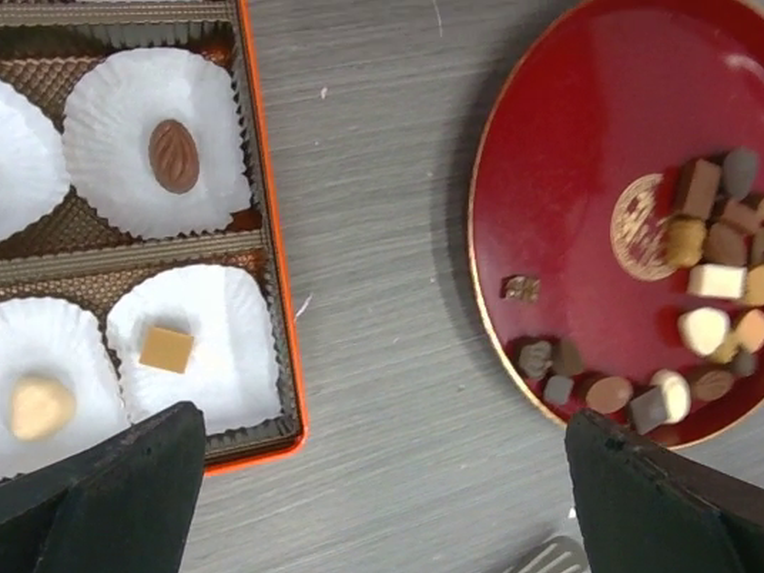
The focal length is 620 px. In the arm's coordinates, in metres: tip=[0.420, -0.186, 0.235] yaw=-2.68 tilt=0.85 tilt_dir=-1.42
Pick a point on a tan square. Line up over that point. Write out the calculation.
Tan square: at (164, 345)
Where the gripper would land: (279, 353)
Gap right in the image ≈ -0.055 m
Gap up in the image ≈ 0.004 m
Image right, in the arm's axes = (cos(yaw), sin(yaw)) = (cos(-2.68), sin(-2.68)) = (-0.895, -0.445)
Image up, in the arm's axes = (-sin(yaw), cos(yaw)) = (0.445, -0.895)
Move = gap right · image right + gap up · image up = -0.055 · (-0.895, -0.445) + 0.004 · (0.445, -0.895) = (0.051, 0.021) m
Target = tip + move = (0.420, -0.186) + (0.051, 0.021) = (0.471, -0.165) m
Distance to move = √(0.051² + 0.021²) = 0.055 m
Lined up to begin with (within 0.02 m)? 0.055 ≥ 0.02, so no
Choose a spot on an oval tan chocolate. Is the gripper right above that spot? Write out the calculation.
Oval tan chocolate: at (173, 146)
Where the gripper would land: (279, 353)
Gap right in the image ≈ -0.048 m
Gap up in the image ≈ 0.104 m
Image right, in the arm's axes = (cos(yaw), sin(yaw)) = (cos(-2.68), sin(-2.68)) = (-0.895, -0.445)
Image up, in the arm's axes = (-sin(yaw), cos(yaw)) = (0.445, -0.895)
Move = gap right · image right + gap up · image up = -0.048 · (-0.895, -0.445) + 0.104 · (0.445, -0.895) = (0.089, -0.072) m
Target = tip + move = (0.420, -0.186) + (0.089, -0.072) = (0.509, -0.258) m
Distance to move = √(0.089² + (-0.072)²) = 0.114 m
Lined up (within 0.02 m)? 0.114 ≥ 0.02, so no
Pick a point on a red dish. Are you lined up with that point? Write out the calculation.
Red dish: at (659, 81)
Where the gripper would land: (279, 353)
Gap right in the image ≈ 0.259 m
Gap up in the image ≈ 0.170 m
Image right, in the arm's axes = (cos(yaw), sin(yaw)) = (cos(-2.68), sin(-2.68)) = (-0.895, -0.445)
Image up, in the arm's axes = (-sin(yaw), cos(yaw)) = (0.445, -0.895)
Move = gap right · image right + gap up · image up = 0.259 · (-0.895, -0.445) + 0.170 · (0.445, -0.895) = (-0.156, -0.267) m
Target = tip + move = (0.420, -0.186) + (-0.156, -0.267) = (0.264, -0.453) m
Distance to move = √((-0.156)² + (-0.267)²) = 0.309 m
Lined up (within 0.02 m)? 0.309 ≥ 0.02, so no
